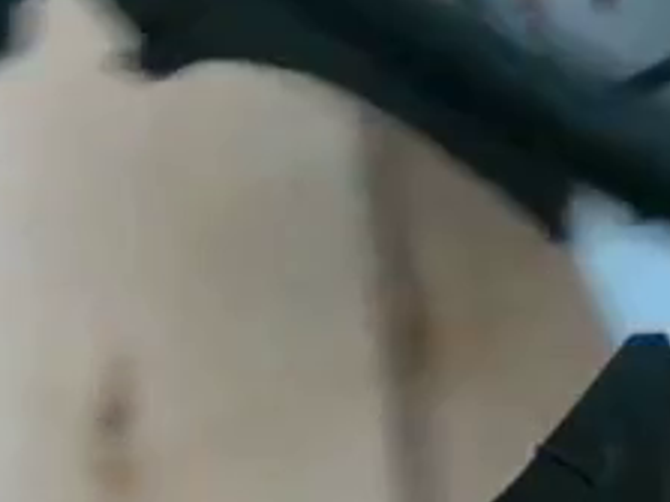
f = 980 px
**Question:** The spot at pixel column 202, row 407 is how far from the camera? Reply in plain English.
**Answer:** The spot at pixel column 202, row 407 sits 19.6 cm from the camera.

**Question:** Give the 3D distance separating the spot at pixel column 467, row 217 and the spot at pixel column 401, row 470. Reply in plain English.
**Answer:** The actual distance between the spot at pixel column 467, row 217 and the spot at pixel column 401, row 470 is close to 4.9 cm.

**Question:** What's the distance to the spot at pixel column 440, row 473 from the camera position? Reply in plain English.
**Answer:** The camera is separated from the spot at pixel column 440, row 473 by 17.5 cm.

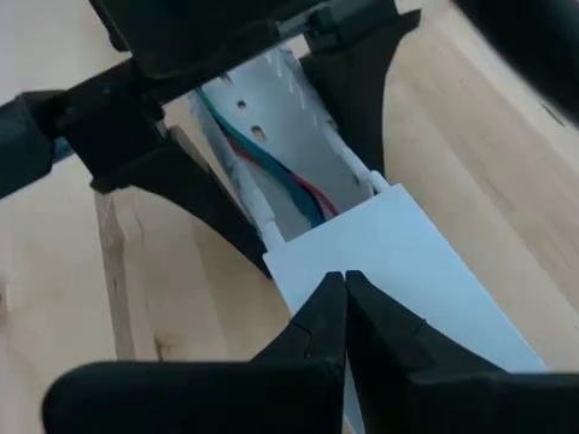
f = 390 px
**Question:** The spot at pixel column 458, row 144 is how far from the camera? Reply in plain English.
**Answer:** The spot at pixel column 458, row 144 sits 17.8 cm from the camera.

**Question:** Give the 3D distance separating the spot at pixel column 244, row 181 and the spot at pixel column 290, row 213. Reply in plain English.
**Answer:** The actual distance between the spot at pixel column 244, row 181 and the spot at pixel column 290, row 213 is close to 2.0 cm.

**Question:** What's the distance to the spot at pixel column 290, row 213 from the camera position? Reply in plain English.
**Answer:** The camera is separated from the spot at pixel column 290, row 213 by 13.9 cm.

